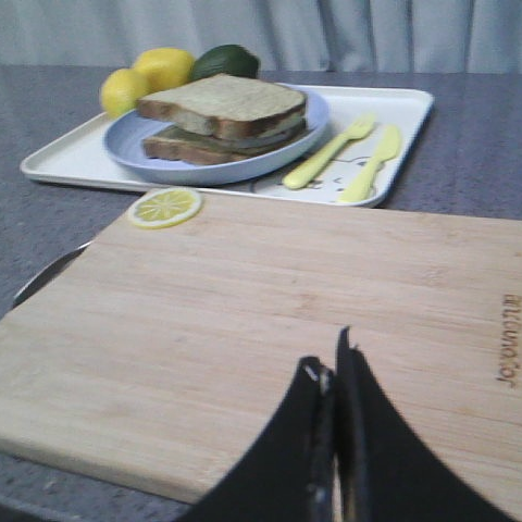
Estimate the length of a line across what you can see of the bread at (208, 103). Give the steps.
Actual span ≈ 14.9 cm
Edges: (152, 94), (303, 119)
Apparent span = √((303 - 152)² + (119 - 94)²) = 153 px
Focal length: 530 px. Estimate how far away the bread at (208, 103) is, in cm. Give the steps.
Depth = focal length · actual span / apparent span = 530 · 14.9 / 153 = 51.6 cm
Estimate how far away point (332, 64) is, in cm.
75.3
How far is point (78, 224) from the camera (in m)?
0.464
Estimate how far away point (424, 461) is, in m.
0.074
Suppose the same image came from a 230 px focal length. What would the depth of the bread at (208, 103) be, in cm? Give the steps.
Depth = focal length · actual span / apparent span = 230 · 14.9 / 153 = 22.4 cm
